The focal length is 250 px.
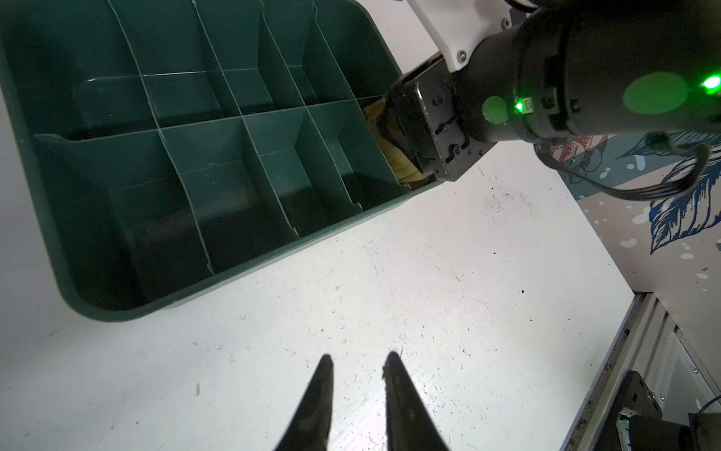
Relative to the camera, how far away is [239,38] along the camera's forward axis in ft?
0.89

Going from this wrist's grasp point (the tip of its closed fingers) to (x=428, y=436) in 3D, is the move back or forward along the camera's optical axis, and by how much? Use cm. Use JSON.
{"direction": "back", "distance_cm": 3.5}

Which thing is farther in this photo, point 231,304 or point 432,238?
point 432,238

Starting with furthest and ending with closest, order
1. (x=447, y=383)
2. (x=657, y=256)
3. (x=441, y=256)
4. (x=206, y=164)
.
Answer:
1. (x=657, y=256)
2. (x=441, y=256)
3. (x=447, y=383)
4. (x=206, y=164)

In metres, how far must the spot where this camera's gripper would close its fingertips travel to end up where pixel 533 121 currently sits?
0.13

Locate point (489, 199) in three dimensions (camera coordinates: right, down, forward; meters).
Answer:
(0.213, -0.032, 0.414)

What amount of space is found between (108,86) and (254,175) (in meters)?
0.16

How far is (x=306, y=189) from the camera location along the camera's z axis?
0.29 metres

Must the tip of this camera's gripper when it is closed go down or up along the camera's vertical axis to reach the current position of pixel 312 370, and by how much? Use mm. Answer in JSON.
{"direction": "down", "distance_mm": 79}

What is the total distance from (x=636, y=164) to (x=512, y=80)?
1.865 ft

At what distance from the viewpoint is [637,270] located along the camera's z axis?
1.729 ft

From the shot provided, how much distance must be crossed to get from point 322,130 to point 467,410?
13.27 inches

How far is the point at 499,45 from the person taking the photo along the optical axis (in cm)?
13.0

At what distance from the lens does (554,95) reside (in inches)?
4.39

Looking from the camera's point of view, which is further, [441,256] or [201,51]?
[441,256]

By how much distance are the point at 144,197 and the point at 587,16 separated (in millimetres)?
311

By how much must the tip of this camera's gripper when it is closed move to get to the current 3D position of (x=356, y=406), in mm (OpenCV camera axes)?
(-2, 114, 145)

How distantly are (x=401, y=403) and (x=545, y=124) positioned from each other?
0.432 ft

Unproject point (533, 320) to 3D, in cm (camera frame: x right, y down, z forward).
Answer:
(25.3, 13.6, 36.5)

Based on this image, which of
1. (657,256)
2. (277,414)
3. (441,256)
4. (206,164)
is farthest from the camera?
(657,256)

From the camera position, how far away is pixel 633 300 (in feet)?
1.60

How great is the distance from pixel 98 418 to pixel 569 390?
0.51m

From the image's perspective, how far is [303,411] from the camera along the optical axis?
6.7cm

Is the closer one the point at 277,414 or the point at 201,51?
the point at 277,414

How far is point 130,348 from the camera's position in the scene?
192 mm

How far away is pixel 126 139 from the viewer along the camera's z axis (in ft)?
0.58

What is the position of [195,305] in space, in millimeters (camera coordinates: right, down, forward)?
(-140, 68, 216)
